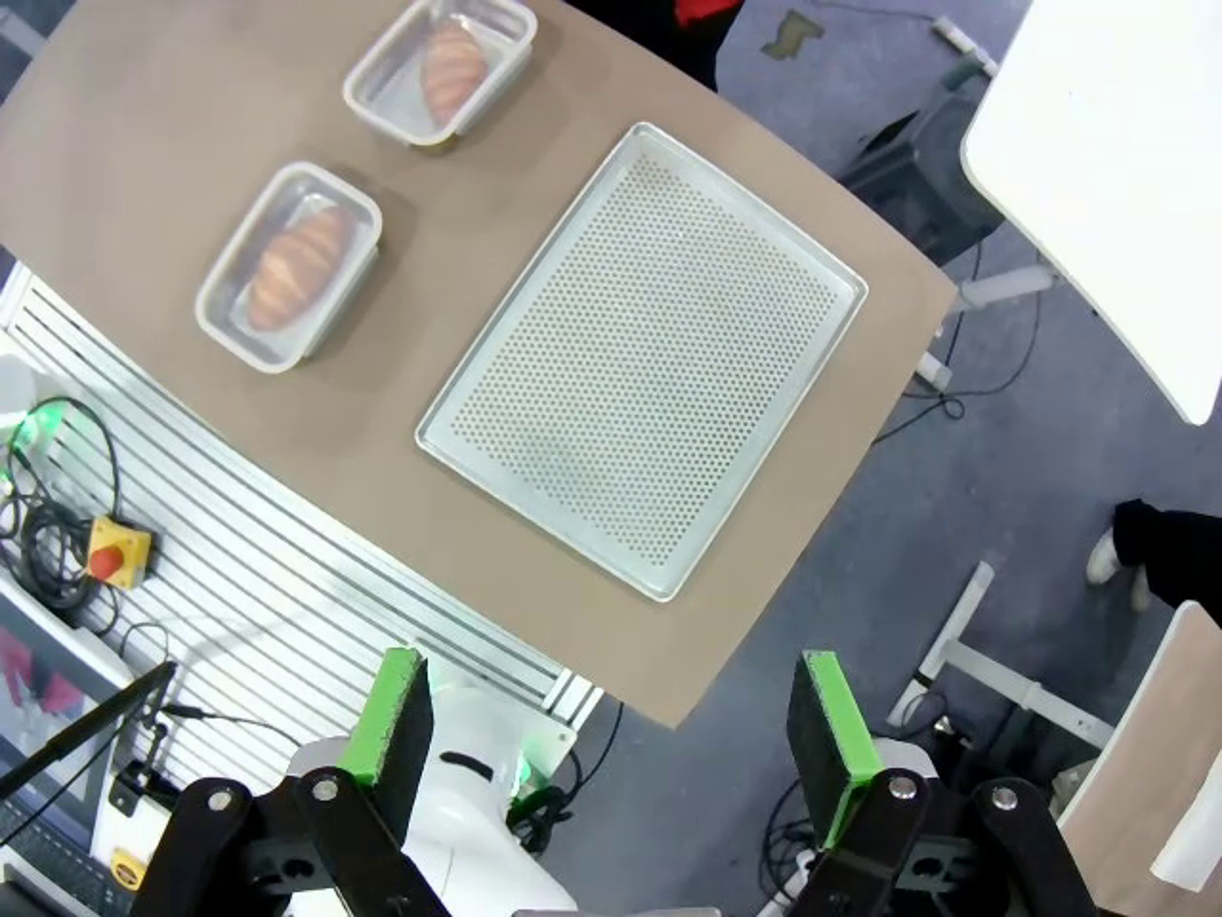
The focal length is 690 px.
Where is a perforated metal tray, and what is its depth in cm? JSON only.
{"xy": [617, 405], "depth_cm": 68.6}
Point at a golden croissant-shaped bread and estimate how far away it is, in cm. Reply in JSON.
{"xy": [455, 67], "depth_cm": 64.2}
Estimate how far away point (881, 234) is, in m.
0.708
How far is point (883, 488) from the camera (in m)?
1.683
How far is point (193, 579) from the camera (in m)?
0.780
